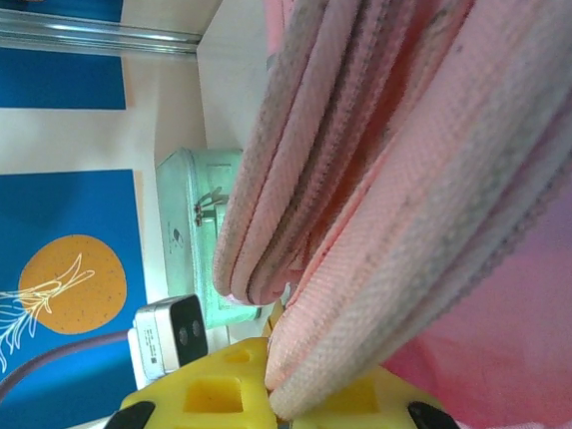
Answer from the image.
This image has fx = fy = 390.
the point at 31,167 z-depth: 62.2cm
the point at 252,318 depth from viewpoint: 56.3cm
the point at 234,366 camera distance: 7.5cm
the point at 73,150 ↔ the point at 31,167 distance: 6.9cm
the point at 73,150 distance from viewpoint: 65.3cm
